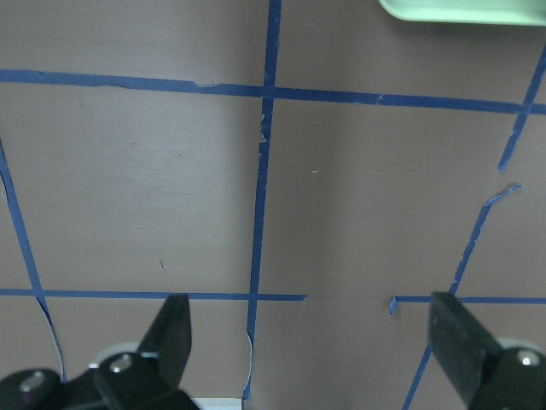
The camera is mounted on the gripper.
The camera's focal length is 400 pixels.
Operator: Which object lies further away from the lens, the surface at <108, 293> or the surface at <212, 169>?
Robot: surface at <108, 293>
Operator: I need the actual distance from the surface at <232, 146> to the surface at <291, 32>, not the on-screen one. Measure in centimetres.
Robot: 11.0
Operator: Would you say the surface at <394, 42> is behind the surface at <280, 250>, depth-wise, from the camera's view?
Robot: No.
Operator: Estimate how far from the lens the surface at <71, 173> is. Measure in centimetres.
Robot: 36.7
Operator: What is the distance between the camera and the surface at <232, 146> in centimetres?
Robot: 36.6
Operator: From the camera, how far is the surface at <291, 32> in centimetres?
Robot: 32.2
